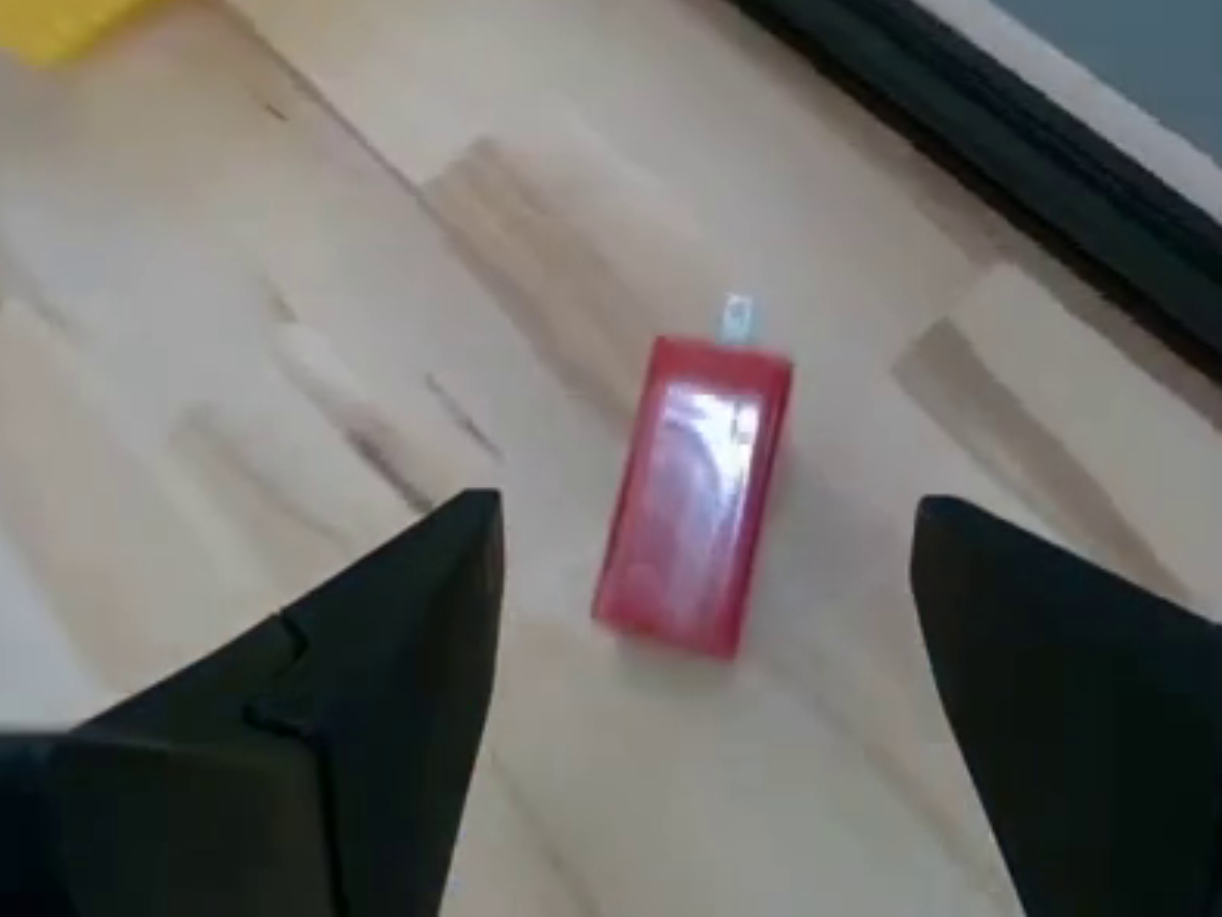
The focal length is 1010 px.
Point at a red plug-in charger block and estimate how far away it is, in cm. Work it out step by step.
Location: (716, 387)
Opposite edges: (662, 642), (722, 347)
Size in pixels = √((722 − 662)² + (642 − 347)²) = 301 px
True size ≈ 5.6 cm
Depth = focal length × true size / size in pixels = 1010 × 5.6 / 301 = 18.8 cm
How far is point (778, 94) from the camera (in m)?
0.26
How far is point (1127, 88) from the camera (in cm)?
25.4
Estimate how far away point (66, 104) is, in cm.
28.7
